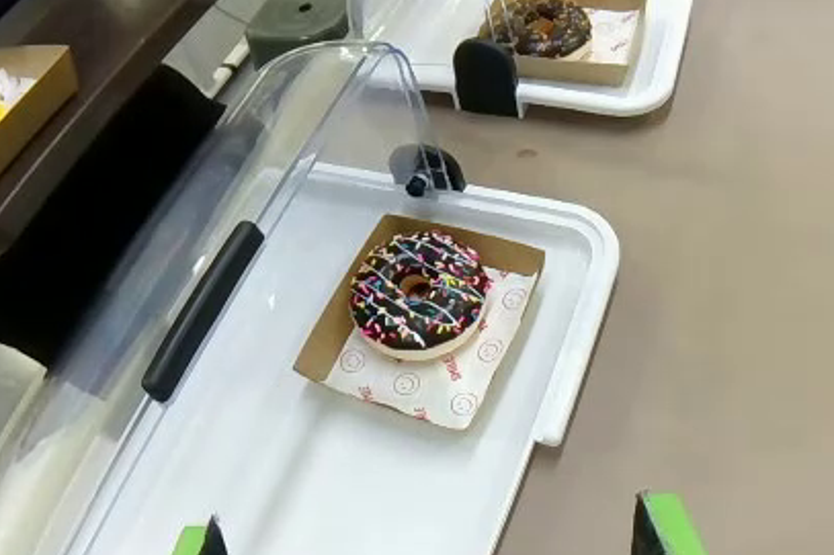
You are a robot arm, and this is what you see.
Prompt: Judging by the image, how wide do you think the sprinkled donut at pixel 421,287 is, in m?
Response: 0.091 meters.

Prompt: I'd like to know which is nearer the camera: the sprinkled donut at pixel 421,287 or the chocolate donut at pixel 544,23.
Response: The sprinkled donut.

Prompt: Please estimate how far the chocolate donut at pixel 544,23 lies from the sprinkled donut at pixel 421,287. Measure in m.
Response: 0.308 meters.

